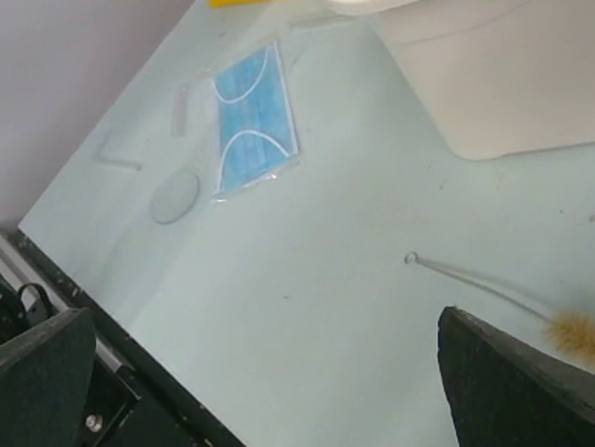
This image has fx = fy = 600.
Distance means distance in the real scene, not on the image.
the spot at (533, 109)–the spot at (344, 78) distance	219 millimetres
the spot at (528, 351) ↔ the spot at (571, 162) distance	328 millimetres
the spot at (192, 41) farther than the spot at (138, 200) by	113 millimetres
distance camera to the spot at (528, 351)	112 millimetres
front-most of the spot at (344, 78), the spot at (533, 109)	the spot at (533, 109)
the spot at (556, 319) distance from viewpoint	351 millimetres
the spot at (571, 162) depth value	403 millimetres
